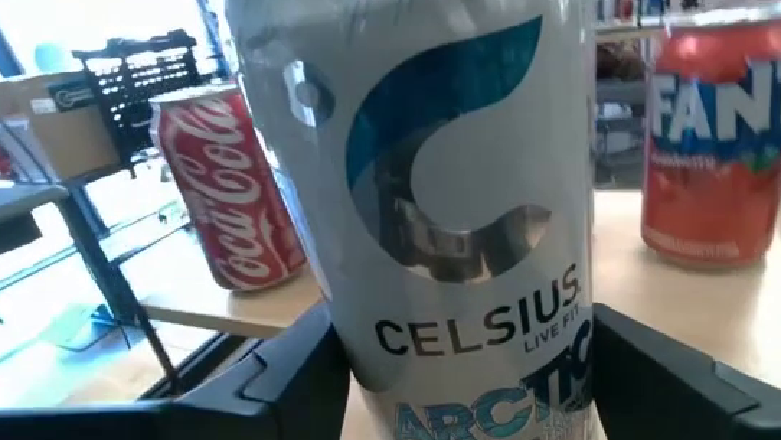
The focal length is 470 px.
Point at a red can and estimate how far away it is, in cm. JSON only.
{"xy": [231, 189], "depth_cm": 25.0}
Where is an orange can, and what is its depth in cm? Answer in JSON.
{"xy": [721, 132], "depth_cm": 21.3}
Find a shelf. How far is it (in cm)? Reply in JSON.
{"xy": [771, 319], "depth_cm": 21.0}
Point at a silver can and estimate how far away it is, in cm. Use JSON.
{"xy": [433, 227], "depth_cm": 6.7}
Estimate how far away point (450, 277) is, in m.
0.071
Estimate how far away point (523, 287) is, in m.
0.074
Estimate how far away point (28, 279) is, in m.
2.357
